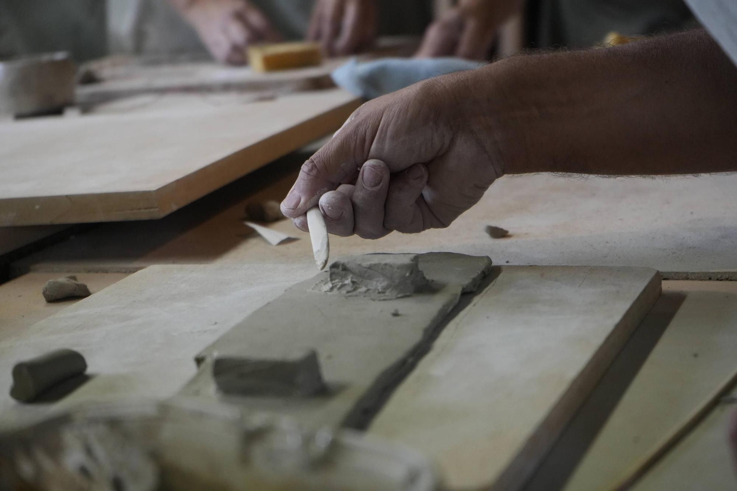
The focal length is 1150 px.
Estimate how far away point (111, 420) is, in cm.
47.5
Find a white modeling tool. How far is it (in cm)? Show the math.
Location: (318, 237)
Edge pixels: (314, 208), (323, 267)
Size in pixels = √((323 − 314)² + (267 − 208)²) = 60 px
Actual size ≈ 3.5 cm
Depth = focal length × actual size ÷ size in pixels = 1150 × 3.5 ÷ 60 = 67.1 cm
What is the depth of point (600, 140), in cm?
68.7
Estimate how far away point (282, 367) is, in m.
0.517
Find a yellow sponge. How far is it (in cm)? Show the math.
Location: (283, 55)
Edge pixels: (248, 58), (320, 53)
Size in pixels = √((320 − 248)² + (58 − 53)²) = 72 px
Actual size ≈ 8.2 cm
Depth = focal length × actual size ÷ size in pixels = 1150 × 8.2 ÷ 72 = 131.0 cm
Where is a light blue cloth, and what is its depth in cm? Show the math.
Location: (393, 74)
Edge pixels: (334, 81), (482, 63)
Size in pixels = √((482 − 334)² + (81 − 63)²) = 149 px
Actual size ≈ 13.7 cm
Depth = focal length × actual size ÷ size in pixels = 1150 × 13.7 ÷ 149 = 105.7 cm
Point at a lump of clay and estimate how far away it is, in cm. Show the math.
Location: (376, 276)
Edge pixels: (318, 284), (424, 276)
Size in pixels = √((424 − 318)² + (284 − 276)²) = 106 px
Actual size ≈ 5.8 cm
Depth = focal length × actual size ÷ size in pixels = 1150 × 5.8 ÷ 106 = 62.9 cm
